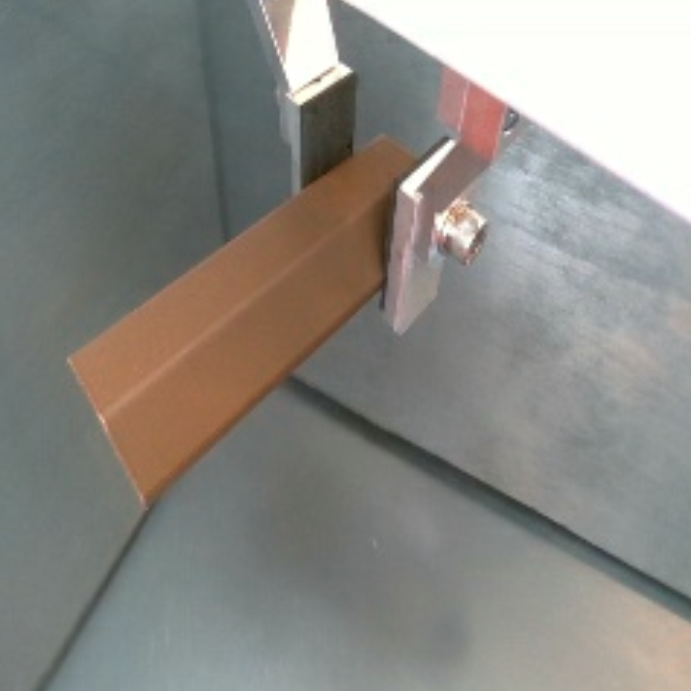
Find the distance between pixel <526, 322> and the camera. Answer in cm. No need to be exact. Approximately 28 centimeters.
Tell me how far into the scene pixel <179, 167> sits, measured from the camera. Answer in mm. 306 millimeters, roughly.
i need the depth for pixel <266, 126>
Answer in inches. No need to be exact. Depth: 13 inches.
